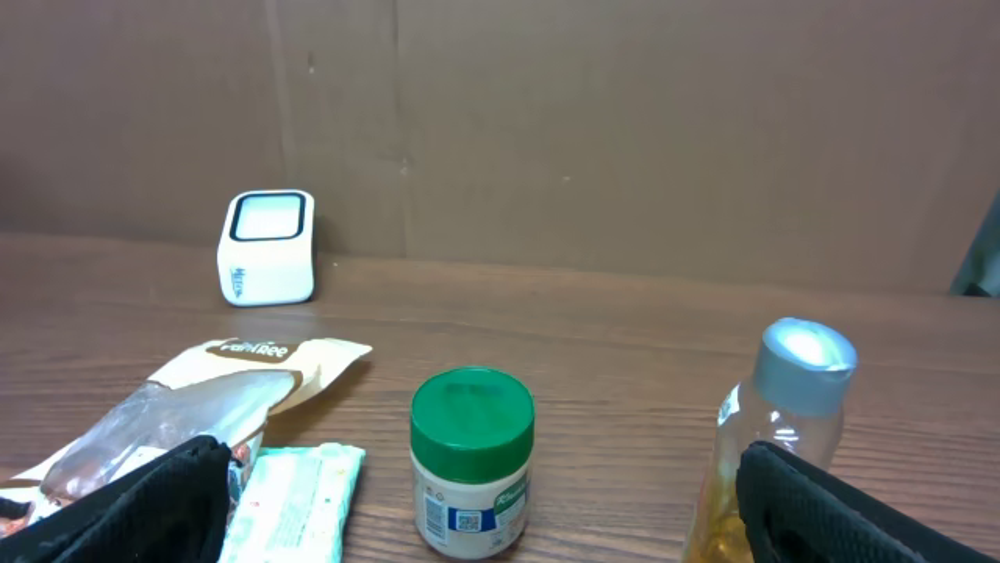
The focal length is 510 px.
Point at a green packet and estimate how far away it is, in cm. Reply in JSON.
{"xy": [286, 526], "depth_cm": 26.4}
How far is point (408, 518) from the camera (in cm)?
29.7
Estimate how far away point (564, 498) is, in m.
0.315
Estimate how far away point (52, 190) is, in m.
0.674
